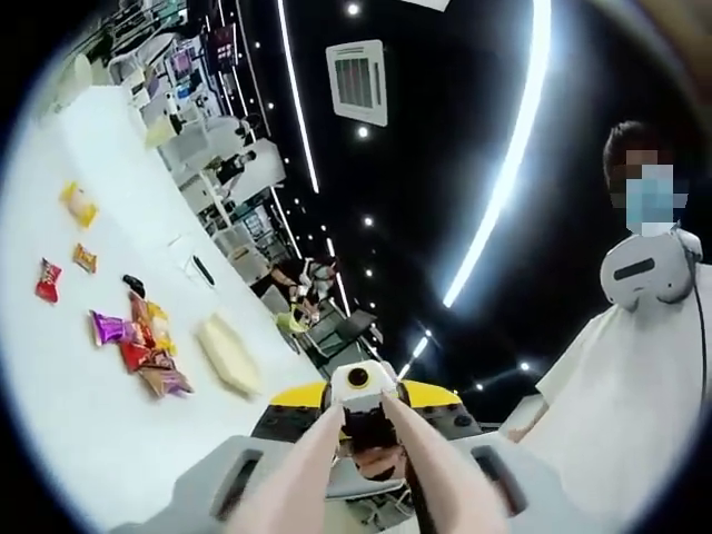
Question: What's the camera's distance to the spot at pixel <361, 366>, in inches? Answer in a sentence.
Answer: The estimated depth of the spot at pixel <361, 366> from the camera is 10.2 inches.

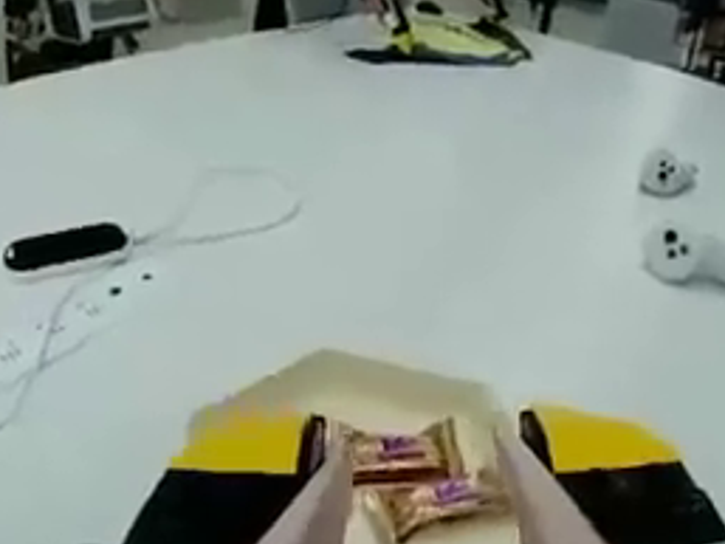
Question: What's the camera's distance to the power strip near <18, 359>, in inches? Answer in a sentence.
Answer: The estimated depth of the power strip near <18, 359> from the camera is 15.1 inches.

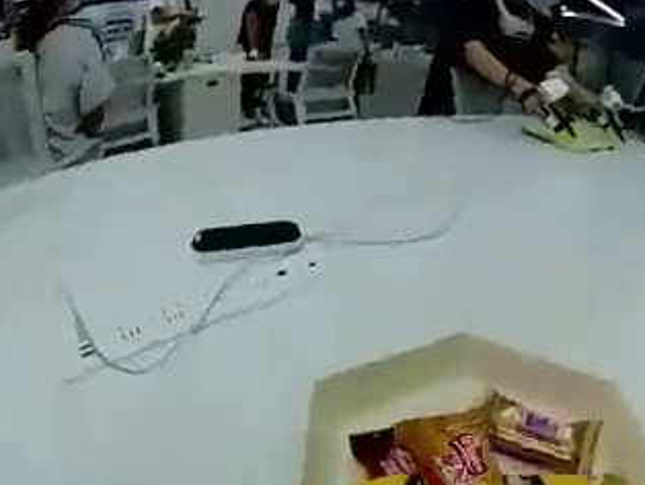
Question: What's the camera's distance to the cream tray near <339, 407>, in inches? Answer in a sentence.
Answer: The estimated depth of the cream tray near <339, 407> from the camera is 9.6 inches.

